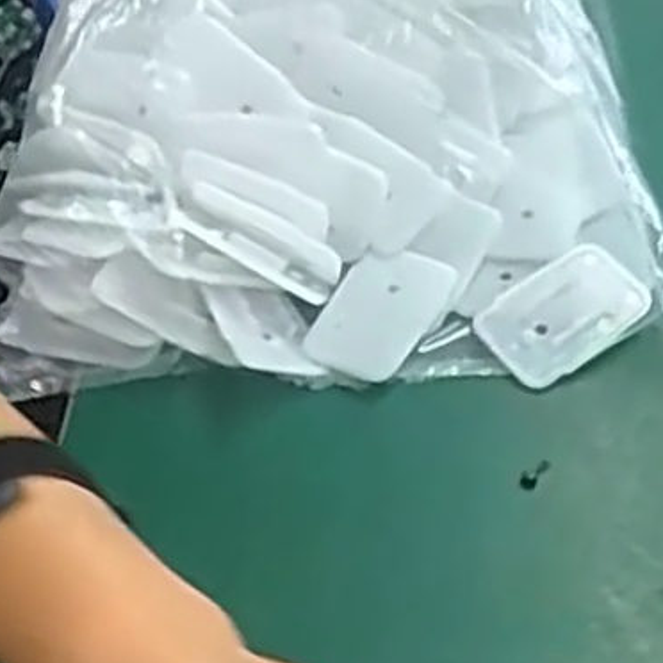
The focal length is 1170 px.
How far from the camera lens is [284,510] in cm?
43.4

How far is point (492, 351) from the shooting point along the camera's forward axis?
1.560 ft

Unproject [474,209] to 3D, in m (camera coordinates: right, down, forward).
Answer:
(0.062, -0.052, 0.510)

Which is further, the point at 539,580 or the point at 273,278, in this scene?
the point at 273,278

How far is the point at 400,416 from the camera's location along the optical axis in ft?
1.51

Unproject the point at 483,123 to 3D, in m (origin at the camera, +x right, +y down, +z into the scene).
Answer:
(0.067, -0.090, 0.516)

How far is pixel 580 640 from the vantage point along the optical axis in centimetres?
38.7

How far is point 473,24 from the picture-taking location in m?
0.53

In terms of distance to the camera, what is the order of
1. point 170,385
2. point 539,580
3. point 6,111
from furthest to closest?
point 6,111 > point 170,385 > point 539,580

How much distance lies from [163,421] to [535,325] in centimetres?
15.4

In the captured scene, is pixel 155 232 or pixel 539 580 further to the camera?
pixel 155 232

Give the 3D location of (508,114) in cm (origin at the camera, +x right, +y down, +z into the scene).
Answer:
(8.1, -9.8, 53.8)

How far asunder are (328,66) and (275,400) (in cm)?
16.5

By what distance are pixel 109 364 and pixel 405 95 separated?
0.18 meters

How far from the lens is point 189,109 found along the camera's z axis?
506mm

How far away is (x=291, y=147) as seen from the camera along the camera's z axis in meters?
0.50

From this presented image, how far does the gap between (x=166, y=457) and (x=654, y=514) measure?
0.601ft

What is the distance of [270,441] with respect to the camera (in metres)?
0.45

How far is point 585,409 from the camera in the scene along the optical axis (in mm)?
456

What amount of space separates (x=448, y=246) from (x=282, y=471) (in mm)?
126

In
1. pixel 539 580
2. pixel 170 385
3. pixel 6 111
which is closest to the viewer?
pixel 539 580

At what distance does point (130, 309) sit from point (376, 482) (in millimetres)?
120

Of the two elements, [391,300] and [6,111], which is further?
[6,111]
